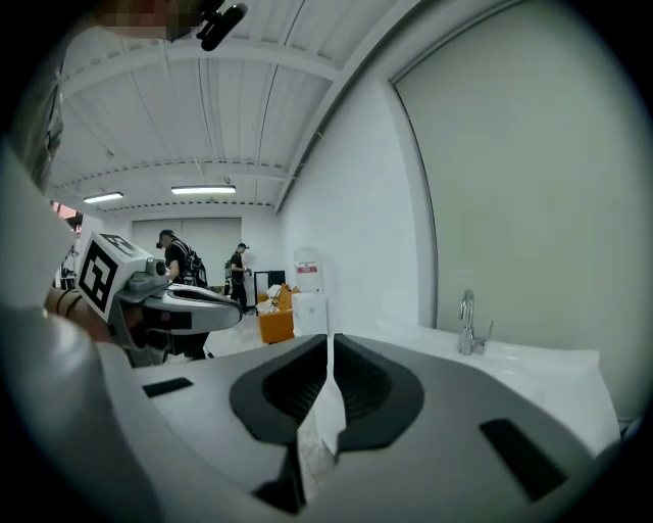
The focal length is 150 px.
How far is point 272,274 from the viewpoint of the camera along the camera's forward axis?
12.223 ft

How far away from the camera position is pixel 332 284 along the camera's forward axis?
4.834 feet

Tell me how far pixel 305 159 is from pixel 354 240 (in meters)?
1.874

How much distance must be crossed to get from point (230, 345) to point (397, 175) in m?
2.859

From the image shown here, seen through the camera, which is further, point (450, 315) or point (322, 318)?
point (322, 318)

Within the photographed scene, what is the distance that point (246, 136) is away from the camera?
163.1cm

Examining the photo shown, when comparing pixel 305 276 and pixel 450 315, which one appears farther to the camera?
pixel 305 276

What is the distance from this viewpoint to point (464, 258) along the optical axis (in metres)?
0.595

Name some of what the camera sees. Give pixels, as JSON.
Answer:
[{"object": "tap", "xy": [466, 321]}]

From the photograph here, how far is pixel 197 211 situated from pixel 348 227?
14.344 ft

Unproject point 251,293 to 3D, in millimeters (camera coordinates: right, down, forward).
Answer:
(-2024, 886, 3774)

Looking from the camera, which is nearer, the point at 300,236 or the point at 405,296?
the point at 405,296

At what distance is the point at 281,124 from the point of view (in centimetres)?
153.9

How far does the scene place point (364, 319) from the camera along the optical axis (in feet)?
3.425

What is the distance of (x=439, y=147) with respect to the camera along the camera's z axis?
0.639m

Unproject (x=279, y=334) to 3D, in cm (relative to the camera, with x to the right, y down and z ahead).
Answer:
(-67.8, 102.7, 195.2)

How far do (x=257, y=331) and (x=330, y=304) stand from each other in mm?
1897

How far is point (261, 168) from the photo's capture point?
237.2cm
